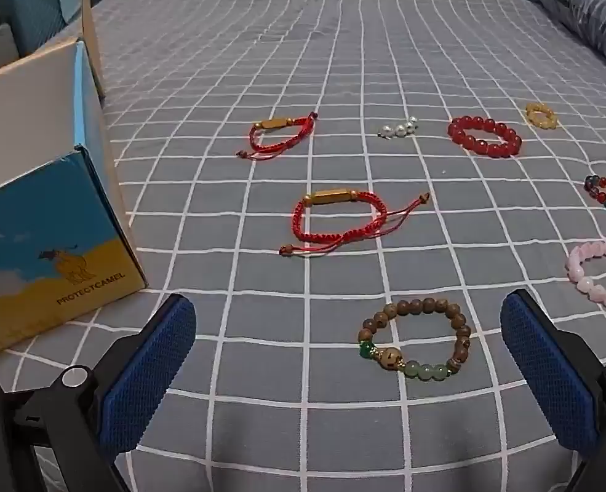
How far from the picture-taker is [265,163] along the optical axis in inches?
12.98

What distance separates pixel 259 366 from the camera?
20.1 cm

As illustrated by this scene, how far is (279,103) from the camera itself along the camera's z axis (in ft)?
1.385

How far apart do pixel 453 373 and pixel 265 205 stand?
0.186 meters

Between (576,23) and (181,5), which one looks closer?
(576,23)

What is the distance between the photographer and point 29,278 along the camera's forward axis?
0.191m

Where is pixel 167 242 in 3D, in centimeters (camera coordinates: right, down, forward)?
(-10.5, 0.0, 27.9)

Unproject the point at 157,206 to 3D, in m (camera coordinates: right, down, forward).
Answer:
(-0.125, -0.031, 0.305)

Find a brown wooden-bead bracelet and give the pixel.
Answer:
(416, 339)

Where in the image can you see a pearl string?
[397,129]

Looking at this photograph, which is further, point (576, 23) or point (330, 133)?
point (576, 23)

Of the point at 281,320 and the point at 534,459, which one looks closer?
the point at 534,459

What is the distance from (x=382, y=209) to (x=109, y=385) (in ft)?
0.782

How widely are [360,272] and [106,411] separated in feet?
0.642

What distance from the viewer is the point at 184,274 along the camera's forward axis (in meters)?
0.257

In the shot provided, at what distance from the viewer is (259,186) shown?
1.017 ft

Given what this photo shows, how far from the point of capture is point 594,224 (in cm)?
25.4

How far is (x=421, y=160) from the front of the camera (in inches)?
12.63

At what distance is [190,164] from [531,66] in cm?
58.7
